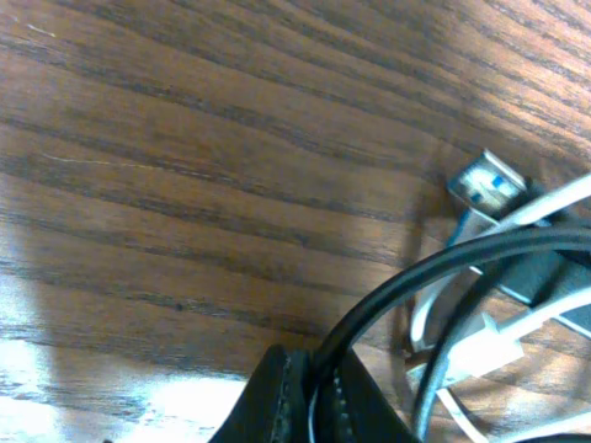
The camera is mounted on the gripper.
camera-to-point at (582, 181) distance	4.1 inches
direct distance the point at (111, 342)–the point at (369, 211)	2.5 inches
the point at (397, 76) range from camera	3.5 inches
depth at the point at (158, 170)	3.1 inches
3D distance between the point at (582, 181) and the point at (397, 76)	2.4 inches
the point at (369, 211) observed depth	3.7 inches
